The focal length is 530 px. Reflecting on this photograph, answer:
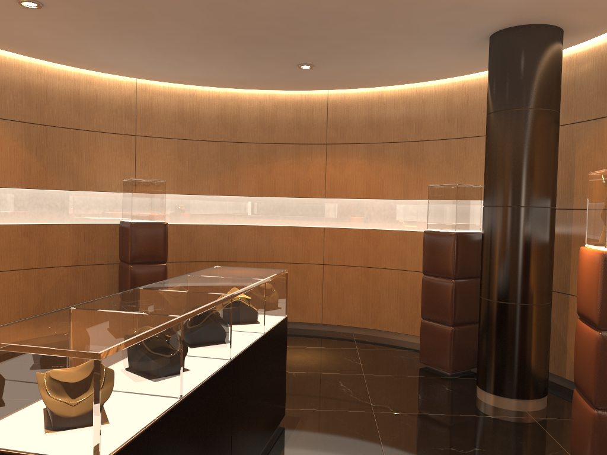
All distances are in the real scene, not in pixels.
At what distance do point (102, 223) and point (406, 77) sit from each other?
4.19 meters

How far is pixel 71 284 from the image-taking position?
6.42 m

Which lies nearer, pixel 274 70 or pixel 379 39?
pixel 379 39

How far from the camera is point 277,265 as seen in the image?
24.2 ft

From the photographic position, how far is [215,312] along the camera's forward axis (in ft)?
8.85

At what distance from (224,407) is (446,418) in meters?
2.28

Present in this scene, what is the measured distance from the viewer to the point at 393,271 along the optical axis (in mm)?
6914

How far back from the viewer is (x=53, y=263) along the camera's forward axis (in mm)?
6251

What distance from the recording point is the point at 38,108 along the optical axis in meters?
6.04

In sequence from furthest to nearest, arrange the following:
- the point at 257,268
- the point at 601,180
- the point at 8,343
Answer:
1. the point at 257,268
2. the point at 601,180
3. the point at 8,343

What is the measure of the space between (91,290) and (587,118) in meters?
5.86

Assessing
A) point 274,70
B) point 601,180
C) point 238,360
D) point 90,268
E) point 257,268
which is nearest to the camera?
point 238,360

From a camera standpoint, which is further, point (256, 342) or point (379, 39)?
point (379, 39)

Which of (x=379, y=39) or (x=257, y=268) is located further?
(x=379, y=39)

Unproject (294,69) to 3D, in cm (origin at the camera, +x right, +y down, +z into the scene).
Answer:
(-10, -183, 606)

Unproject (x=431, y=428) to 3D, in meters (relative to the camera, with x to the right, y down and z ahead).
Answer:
(1.01, 1.59, 4.14)

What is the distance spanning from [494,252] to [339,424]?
2.00 m

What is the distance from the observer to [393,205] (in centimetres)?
690

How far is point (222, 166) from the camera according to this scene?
7272 mm

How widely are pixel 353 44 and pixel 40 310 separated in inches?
182

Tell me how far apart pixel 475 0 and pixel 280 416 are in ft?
11.5

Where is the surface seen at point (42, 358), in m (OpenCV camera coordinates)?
(-0.88, 0.44, 1.77)

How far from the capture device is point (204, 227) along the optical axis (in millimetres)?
7252
